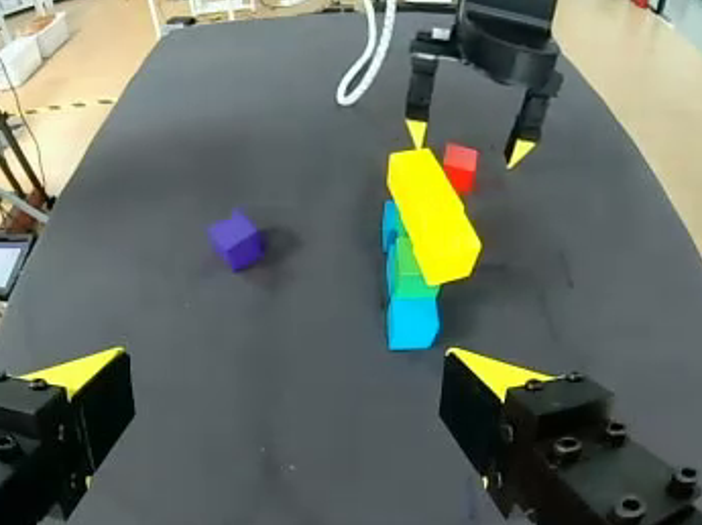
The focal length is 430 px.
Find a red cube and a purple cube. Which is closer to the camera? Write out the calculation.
Red cube: pixel (458, 159), depth: about 37.6 cm
Purple cube: pixel (237, 239), depth: about 32.9 cm
Compare the depths: 32.9 < 37.6
Closer to the camera: purple cube
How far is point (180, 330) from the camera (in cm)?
30.8
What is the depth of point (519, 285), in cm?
30.9
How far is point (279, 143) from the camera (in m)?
0.45
